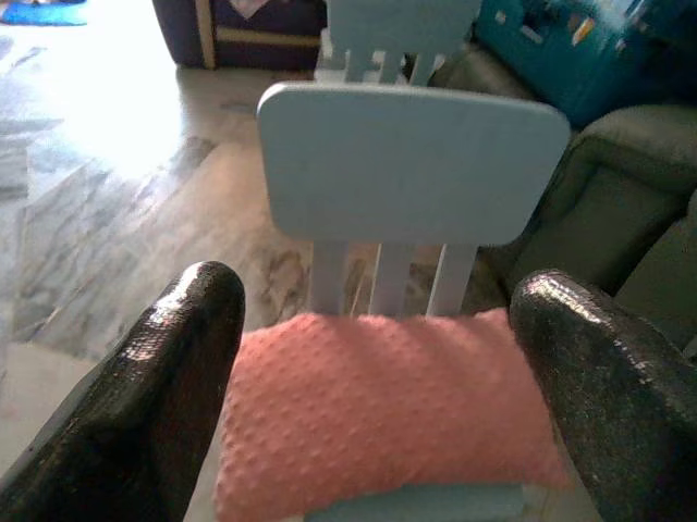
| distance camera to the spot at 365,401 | 20.3 inches. |
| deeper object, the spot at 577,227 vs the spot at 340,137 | The spot at 577,227. |
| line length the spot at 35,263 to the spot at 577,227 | 49.2 inches. |
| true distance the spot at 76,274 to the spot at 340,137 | 35.0 inches. |
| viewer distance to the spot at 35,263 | 42.3 inches. |
